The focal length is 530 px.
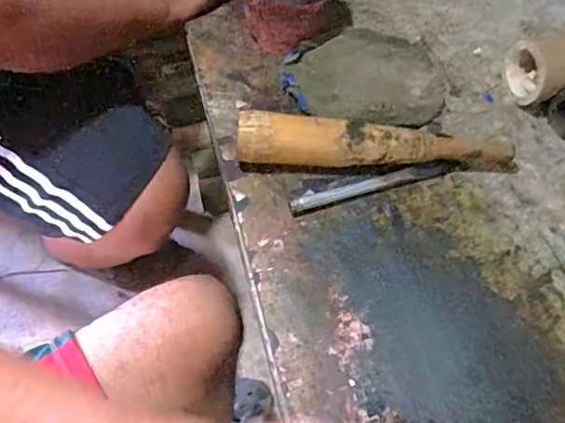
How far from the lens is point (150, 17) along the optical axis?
24.60 inches

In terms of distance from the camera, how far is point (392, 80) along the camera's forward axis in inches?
22.90

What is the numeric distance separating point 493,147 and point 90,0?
448 millimetres

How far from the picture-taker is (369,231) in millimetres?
505

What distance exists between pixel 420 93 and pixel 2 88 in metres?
0.449

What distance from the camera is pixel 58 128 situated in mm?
625

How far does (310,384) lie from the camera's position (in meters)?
0.427

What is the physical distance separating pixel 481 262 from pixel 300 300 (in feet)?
0.583

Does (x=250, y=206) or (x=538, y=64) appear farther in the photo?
(x=538, y=64)

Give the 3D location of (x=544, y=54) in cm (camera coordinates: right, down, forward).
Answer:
(28.3, -17.0, 56.8)

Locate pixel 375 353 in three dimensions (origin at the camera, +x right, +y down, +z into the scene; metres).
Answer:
(0.078, 0.120, 0.444)

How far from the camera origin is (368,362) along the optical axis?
439 mm

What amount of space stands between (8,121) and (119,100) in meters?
0.124

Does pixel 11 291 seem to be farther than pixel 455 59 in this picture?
Yes

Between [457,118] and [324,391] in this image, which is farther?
[457,118]

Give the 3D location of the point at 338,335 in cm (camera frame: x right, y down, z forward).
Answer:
(4.8, 10.7, 45.0)

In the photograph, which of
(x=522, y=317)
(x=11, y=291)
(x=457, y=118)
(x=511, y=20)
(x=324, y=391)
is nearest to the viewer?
(x=324, y=391)

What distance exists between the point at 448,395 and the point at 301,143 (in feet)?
0.845

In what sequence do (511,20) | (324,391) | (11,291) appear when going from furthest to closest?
(11,291), (511,20), (324,391)

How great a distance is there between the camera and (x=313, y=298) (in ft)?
1.529

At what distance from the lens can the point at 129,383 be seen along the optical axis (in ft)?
1.473

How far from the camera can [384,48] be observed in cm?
60.8

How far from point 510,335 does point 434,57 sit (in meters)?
0.347
